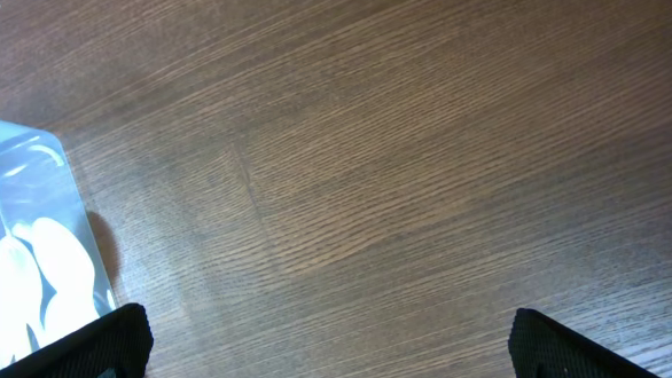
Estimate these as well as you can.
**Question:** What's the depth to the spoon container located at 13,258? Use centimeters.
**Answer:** About 26.7 cm from the camera.

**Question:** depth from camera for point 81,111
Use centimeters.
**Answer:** Around 27.0 cm.

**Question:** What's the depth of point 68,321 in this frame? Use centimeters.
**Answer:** Close to 26.4 cm.

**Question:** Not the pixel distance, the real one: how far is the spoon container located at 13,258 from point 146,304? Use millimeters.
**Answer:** Just about 107 mm.

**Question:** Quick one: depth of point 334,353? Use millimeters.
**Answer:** 245 mm from the camera.

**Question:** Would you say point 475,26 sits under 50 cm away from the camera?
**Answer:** Yes.

